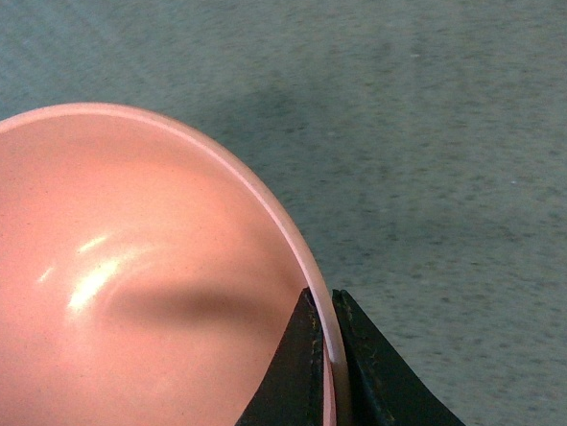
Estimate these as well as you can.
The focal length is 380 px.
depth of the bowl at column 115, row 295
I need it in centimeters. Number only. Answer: 14.2
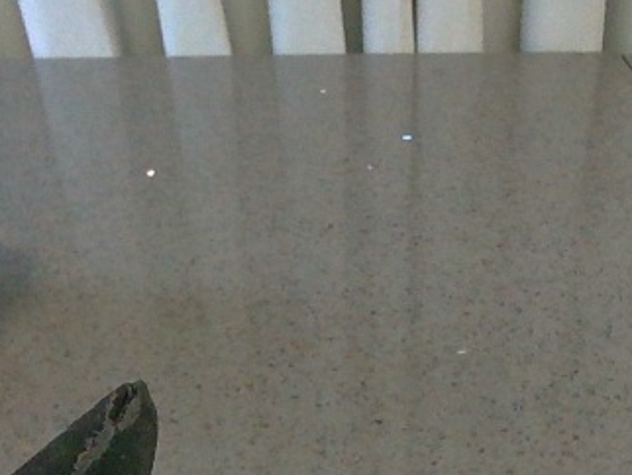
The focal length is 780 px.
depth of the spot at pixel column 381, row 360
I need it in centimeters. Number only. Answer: 34.8
